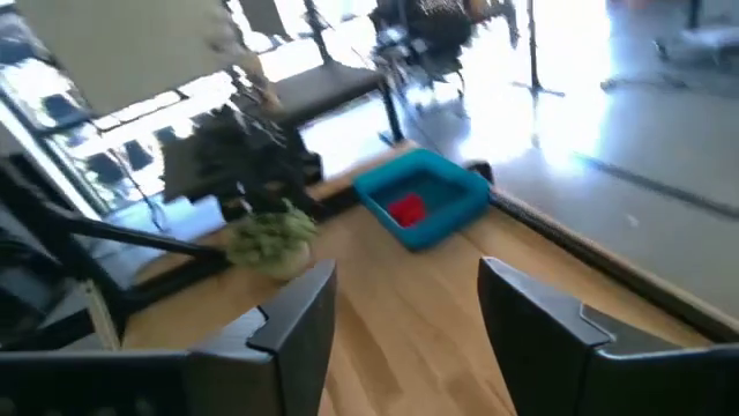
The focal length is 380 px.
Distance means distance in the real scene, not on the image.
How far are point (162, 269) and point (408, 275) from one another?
1.766ft

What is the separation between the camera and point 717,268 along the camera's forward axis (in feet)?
4.739

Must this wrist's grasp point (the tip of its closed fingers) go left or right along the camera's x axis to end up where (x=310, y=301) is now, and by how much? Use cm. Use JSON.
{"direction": "left", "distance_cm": 2.4}

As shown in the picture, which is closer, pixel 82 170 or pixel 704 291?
pixel 704 291

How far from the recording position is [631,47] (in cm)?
320.6

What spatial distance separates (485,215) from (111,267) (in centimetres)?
71.9

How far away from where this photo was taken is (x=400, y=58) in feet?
8.408

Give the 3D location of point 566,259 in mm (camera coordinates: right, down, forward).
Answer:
(289, 75, 562)

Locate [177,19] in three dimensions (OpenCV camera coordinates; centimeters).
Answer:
(-132.6, -128.1, 249.9)

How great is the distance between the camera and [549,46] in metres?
3.393

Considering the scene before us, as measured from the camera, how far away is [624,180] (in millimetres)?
1986

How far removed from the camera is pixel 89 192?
304.2cm

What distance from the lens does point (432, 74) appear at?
3540 millimetres

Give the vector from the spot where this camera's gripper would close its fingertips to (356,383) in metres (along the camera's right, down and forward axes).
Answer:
(-0.034, 0.207, 0.377)

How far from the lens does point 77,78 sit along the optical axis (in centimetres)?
248.4

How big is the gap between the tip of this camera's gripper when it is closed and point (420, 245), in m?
0.556

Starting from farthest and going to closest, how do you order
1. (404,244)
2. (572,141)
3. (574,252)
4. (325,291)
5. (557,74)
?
(557,74), (572,141), (404,244), (574,252), (325,291)

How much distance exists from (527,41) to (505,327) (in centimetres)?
364.0

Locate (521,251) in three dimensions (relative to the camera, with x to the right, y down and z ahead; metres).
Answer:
(0.235, 0.067, 0.599)

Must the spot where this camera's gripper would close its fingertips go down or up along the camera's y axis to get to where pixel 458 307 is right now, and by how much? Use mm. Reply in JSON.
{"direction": "down", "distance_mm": 124}

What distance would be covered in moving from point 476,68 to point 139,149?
304.0cm

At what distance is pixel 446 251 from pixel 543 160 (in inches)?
77.74

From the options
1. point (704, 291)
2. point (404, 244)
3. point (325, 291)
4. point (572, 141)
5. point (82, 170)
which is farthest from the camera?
point (82, 170)

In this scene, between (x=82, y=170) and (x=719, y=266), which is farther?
(x=82, y=170)

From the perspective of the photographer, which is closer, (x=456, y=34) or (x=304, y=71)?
(x=304, y=71)

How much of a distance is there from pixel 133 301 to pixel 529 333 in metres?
0.843

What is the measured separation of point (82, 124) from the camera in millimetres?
2837
